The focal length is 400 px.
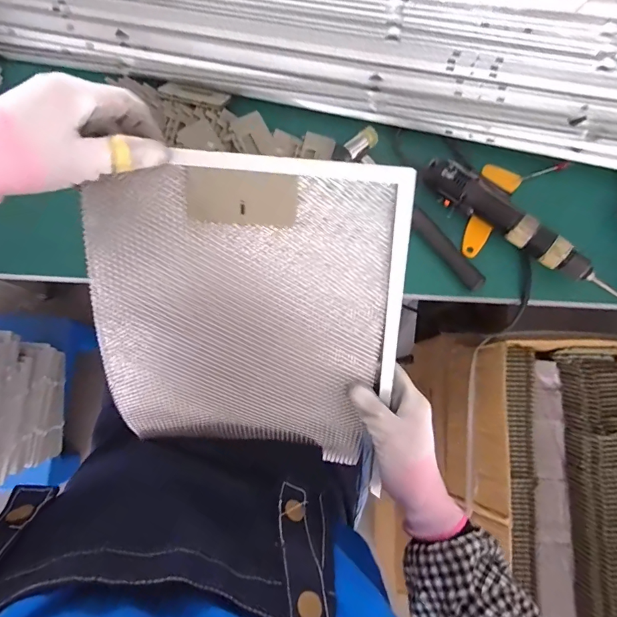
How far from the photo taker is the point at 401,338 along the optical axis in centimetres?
112.9

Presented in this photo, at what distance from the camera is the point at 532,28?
488 millimetres

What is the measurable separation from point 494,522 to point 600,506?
0.651 feet

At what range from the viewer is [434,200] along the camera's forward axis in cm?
51.2

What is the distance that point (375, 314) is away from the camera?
358mm

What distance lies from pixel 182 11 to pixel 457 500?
79.2cm

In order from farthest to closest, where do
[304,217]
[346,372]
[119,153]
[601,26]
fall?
1. [601,26]
2. [346,372]
3. [304,217]
4. [119,153]

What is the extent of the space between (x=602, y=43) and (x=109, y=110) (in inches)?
21.85

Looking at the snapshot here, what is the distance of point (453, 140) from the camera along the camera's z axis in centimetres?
53.3

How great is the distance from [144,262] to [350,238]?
171 mm

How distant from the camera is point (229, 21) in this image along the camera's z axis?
52.4 centimetres

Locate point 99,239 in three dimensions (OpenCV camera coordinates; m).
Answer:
(-0.167, -0.055, 0.323)

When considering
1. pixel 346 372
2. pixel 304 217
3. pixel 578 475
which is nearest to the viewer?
pixel 304 217

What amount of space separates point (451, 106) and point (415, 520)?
18.70 inches

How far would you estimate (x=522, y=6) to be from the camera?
481 millimetres

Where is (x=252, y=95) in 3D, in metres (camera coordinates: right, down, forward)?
(-0.073, -0.282, 0.534)

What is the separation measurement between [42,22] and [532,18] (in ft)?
2.056

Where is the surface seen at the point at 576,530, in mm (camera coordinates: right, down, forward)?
(421, 348, 634)

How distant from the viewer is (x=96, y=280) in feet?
1.101

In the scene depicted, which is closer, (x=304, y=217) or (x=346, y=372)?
(x=304, y=217)

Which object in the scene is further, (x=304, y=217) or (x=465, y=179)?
(x=465, y=179)

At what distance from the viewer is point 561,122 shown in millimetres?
498

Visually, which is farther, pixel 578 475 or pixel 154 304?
pixel 578 475
